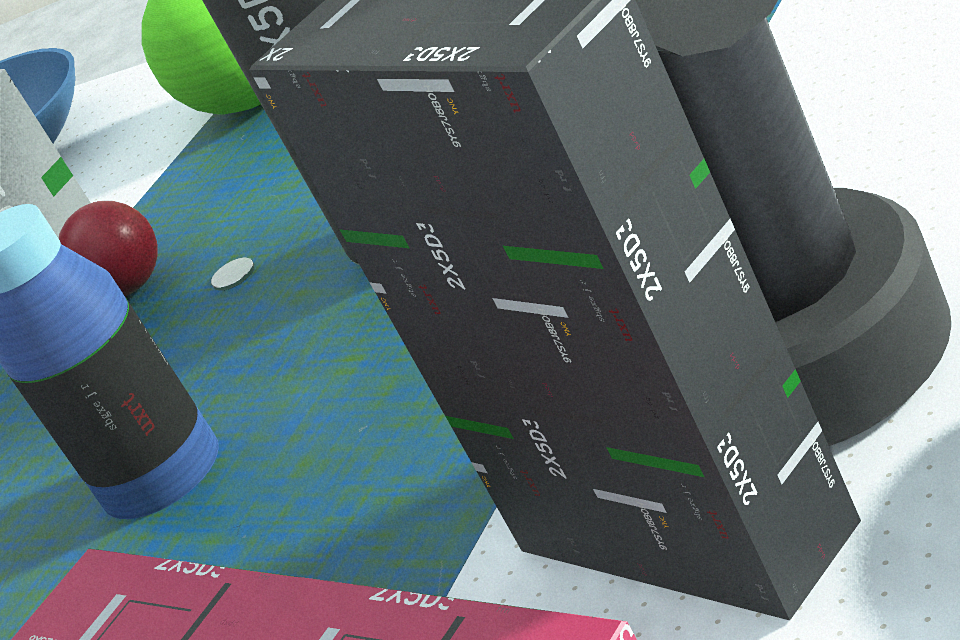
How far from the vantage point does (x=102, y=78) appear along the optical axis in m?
0.99

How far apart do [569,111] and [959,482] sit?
0.522ft

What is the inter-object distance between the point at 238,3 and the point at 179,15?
0.20 metres

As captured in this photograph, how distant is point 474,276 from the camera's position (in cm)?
45.3

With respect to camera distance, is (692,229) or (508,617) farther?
(508,617)

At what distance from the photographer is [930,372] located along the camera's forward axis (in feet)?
1.69

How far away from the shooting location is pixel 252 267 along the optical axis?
0.74 metres

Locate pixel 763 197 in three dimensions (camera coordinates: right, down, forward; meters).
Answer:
(0.073, -0.032, 0.492)

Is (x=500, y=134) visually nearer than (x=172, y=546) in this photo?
Yes

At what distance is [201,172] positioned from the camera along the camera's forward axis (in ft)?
2.76

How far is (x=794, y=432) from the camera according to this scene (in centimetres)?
46.4

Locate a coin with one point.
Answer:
[232, 274]

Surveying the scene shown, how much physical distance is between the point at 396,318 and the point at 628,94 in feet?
0.35

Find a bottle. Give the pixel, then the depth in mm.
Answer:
(95, 373), 607 mm

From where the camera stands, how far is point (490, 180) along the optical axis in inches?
16.62

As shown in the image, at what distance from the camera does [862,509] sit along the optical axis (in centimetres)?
49.2

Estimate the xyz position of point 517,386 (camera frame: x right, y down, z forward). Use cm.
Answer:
(0.9, 1.7, 47.6)

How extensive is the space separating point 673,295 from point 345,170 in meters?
0.09

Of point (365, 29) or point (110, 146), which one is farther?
point (110, 146)
